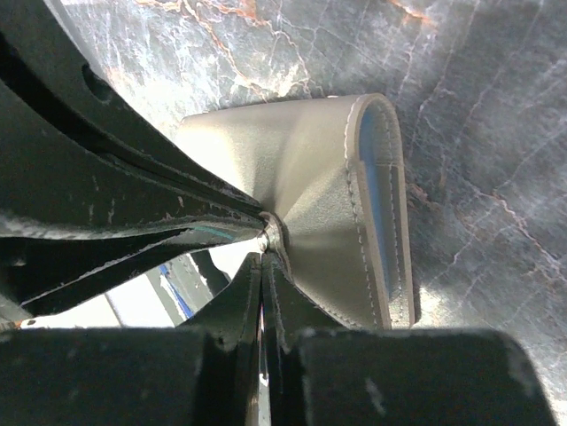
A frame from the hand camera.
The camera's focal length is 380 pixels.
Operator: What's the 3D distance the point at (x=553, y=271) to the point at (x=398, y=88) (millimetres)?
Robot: roughly 58mm
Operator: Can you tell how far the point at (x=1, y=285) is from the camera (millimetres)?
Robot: roughly 78mm
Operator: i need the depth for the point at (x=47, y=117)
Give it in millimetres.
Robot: roughly 68mm
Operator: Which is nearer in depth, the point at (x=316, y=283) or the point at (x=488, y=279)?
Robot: the point at (x=488, y=279)
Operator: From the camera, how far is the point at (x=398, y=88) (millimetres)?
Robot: roughly 103mm
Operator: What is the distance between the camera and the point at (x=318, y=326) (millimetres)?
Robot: roughly 79mm
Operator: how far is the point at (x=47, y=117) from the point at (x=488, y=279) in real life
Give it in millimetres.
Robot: roughly 109mm
